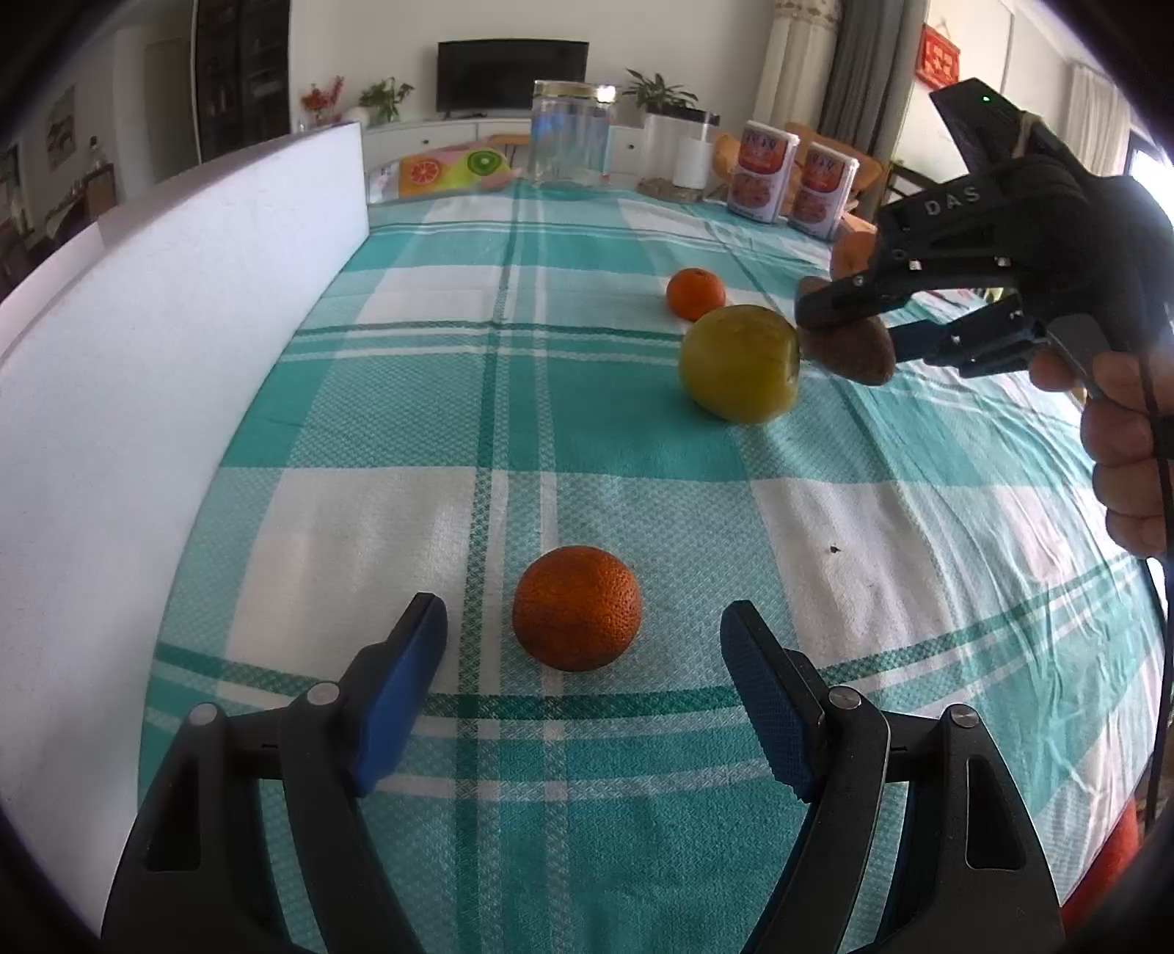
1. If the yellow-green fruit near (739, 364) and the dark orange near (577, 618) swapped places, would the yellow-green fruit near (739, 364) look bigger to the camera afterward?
Yes
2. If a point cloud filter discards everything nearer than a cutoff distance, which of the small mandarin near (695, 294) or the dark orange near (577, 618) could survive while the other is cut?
The small mandarin
